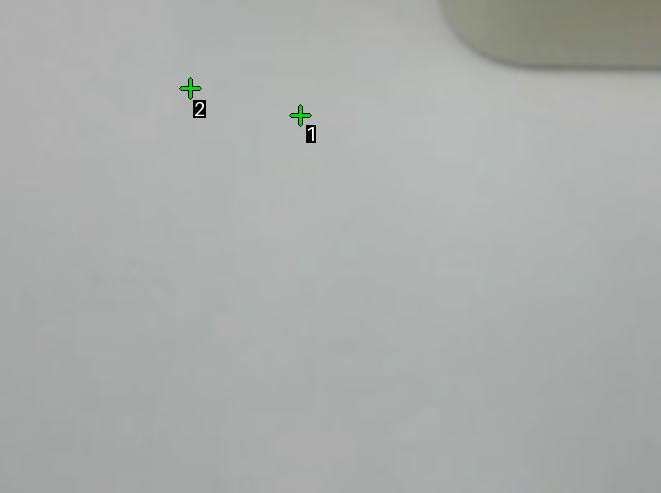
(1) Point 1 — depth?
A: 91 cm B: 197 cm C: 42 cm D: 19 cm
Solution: C: 42 cm
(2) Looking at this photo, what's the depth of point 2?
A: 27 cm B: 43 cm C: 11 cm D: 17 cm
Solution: B: 43 cm
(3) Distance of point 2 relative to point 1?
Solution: 3 cm
